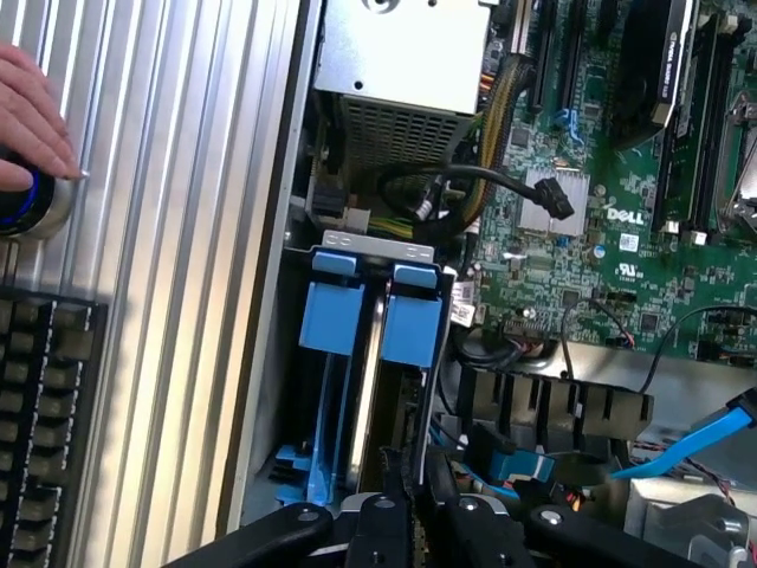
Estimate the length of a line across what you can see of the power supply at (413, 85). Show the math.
Actual span ≈ 6.3 cm
Endpoints: (313, 84), (478, 87)
Span in the image = sqrt((478 - 313)^2 + (87 - 84)^2) = 165 px
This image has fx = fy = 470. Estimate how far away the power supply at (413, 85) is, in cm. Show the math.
Depth = focal length * actual span / span in the image = 470 * 6.3 / 165 = 17.9 cm
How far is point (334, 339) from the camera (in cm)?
18.5
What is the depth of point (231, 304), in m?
0.345
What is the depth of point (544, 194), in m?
0.247
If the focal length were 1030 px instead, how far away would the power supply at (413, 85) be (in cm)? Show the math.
Depth = focal length * actual span / span in the image = 1030 * 6.3 / 165 = 39.3 cm
